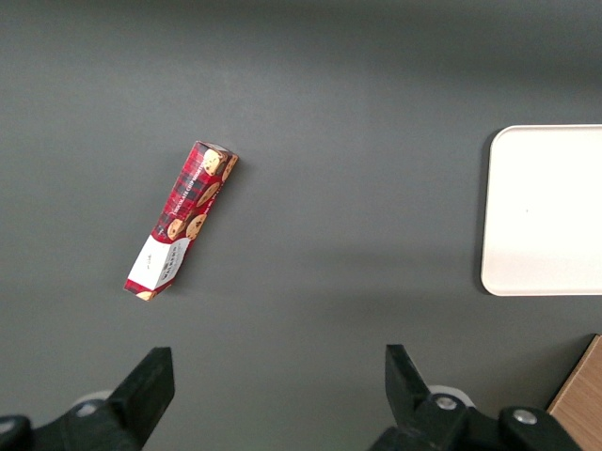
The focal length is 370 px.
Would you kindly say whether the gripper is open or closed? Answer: It is open.
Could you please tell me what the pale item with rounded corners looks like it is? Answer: A flat, pale tray or board
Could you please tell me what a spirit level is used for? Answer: It is used to check whether a surface is perfectly horizontal or vertical.
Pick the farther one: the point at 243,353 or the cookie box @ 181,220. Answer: point at 243,353
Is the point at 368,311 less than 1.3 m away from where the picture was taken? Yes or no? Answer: yes
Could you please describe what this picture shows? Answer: A red plaid box with cookies pictured on it lies on a grey surface, with a pale rounded-corner item at the right, part of a wood-grain object at the lower right, and two black gripper fingers at the bottom.
